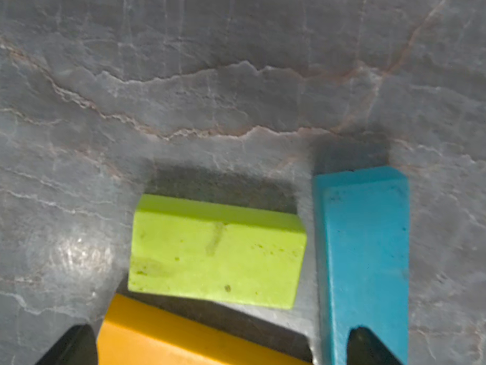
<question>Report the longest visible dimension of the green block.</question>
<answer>60 millimeters</answer>
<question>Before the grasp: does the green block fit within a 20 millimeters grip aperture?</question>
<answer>no</answer>
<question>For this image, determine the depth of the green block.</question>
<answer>124 millimeters</answer>
